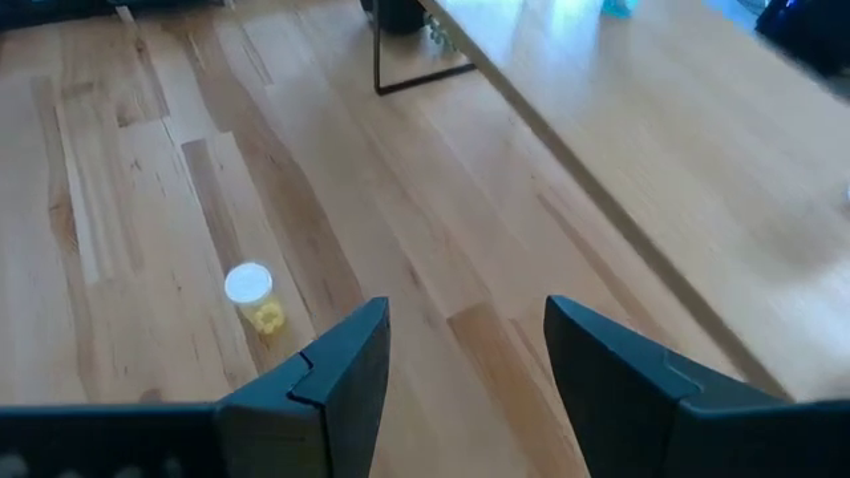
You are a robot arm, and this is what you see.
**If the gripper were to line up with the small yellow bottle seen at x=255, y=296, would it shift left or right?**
left

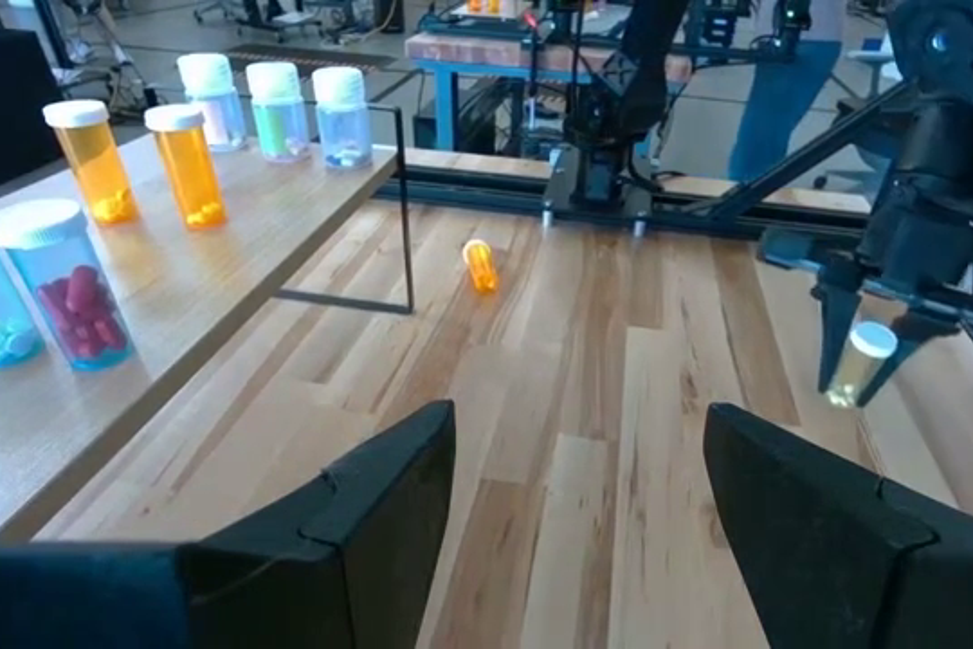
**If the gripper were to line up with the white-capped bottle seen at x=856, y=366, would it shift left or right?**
right

